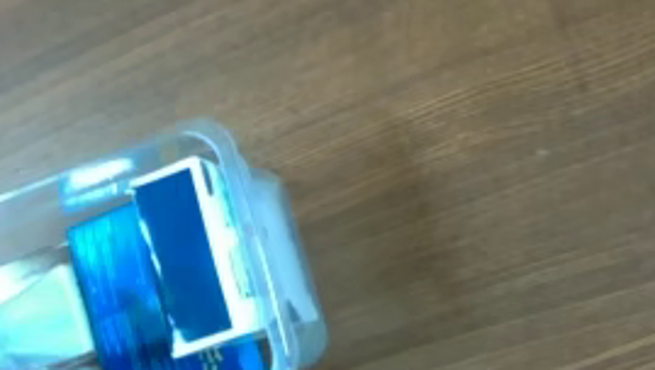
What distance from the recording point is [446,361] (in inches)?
16.54

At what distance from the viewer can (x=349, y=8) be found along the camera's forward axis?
456 millimetres

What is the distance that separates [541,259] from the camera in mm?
410

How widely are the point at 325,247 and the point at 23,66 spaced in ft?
0.762

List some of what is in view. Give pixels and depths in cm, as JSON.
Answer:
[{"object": "container", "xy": [303, 329], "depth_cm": 43.5}]

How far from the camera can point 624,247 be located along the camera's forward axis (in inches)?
15.67

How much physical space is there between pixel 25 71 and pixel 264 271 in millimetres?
253

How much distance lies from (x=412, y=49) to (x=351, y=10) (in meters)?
0.044

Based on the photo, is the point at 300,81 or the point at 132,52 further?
the point at 132,52

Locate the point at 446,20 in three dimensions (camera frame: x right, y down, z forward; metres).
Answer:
(0.068, -0.093, 0.438)

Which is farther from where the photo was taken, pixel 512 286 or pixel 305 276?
pixel 305 276

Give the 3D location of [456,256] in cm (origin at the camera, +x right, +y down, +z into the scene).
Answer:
(7.0, 3.8, 42.4)

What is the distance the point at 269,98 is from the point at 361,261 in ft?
0.360

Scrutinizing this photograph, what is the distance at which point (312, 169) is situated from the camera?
45.3 centimetres

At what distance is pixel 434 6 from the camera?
44.1cm

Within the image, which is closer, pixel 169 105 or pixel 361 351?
pixel 361 351

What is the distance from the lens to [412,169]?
0.436 m

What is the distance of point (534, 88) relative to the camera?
1.377 feet
